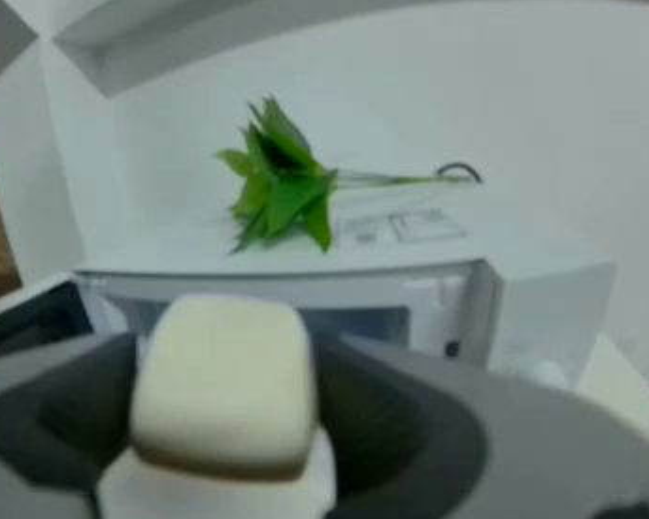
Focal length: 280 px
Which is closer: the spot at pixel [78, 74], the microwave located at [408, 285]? the microwave located at [408, 285]
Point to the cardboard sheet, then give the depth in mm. can't see any cardboard sheet
